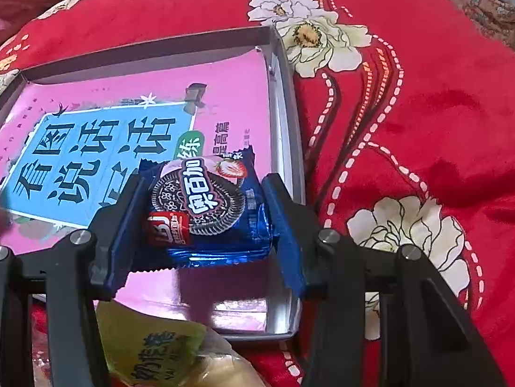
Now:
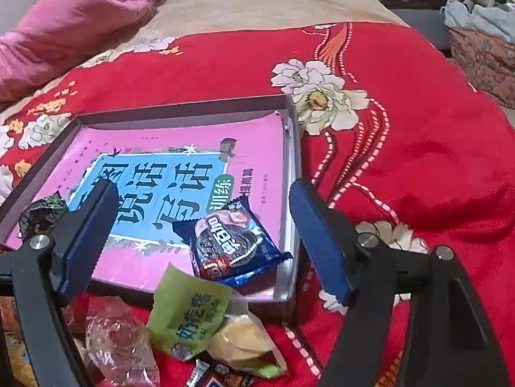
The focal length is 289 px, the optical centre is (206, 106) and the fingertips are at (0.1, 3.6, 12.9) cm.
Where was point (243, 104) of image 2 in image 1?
[213, 39]
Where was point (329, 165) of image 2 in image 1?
[333, 118]
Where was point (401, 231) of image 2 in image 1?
[428, 208]
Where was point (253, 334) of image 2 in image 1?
[241, 381]
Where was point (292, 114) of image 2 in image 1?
[277, 50]
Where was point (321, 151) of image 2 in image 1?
[319, 98]
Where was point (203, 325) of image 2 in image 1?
[169, 363]
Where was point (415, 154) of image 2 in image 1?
[437, 106]
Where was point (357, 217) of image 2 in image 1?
[377, 190]
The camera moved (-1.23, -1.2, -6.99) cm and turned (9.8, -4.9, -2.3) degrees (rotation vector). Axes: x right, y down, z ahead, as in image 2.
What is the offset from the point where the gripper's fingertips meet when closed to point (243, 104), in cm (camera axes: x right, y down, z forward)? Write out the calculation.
In image 1: (213, 39)
Lens distortion: small
Corrected for the turn = (213, 39) rotated by (-9.8, 4.9, 2.3) degrees = (239, 90)
Parallax in y = 90 − 104 = -14 px
Pixels from centre = 90 − 106 = -16 px
Depth = (focal length × move down − pixels from centre × move ahead) ÷ parallax = (289 × (-1.2) − (-16) × (-6.99)) ÷ (-14) = (-346.8 − 111.84) ÷ (-14) = -458.64 ÷ (-14) = 32.8 cm
Right of the camera = (x − centre x) × depth ÷ focal length = (243 − 206) × 32.8 ÷ 289 = 4.2 cm
Down from the camera = (y − centre y) × depth ÷ focal length = (104 − 106) × 32.8 ÷ 289 = -0.2 cm
Offset = (right, down, depth) − fingertips = (4.2, -0.2, 32.8) − (0.1, 3.6, 12.9) = (4.1, -3.8, 19.9) cm
Would closing now pinch that exact spot? no
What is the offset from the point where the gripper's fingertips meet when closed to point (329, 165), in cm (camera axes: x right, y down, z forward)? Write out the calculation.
In image 1: (333, 118)
Lens distortion: too large to triangulate
Depth ≈ 23.4 cm
Right of the camera ≈ 10.9 cm
Down from the camera ≈ 5.2 cm
Offset = (right, down, depth) − fingertips = (10.9, 5.2, 23.4) − (0.1, 3.6, 12.9) = (10.8, 1.6, 10.5) cm
Would closing now pinch that exact spot? no
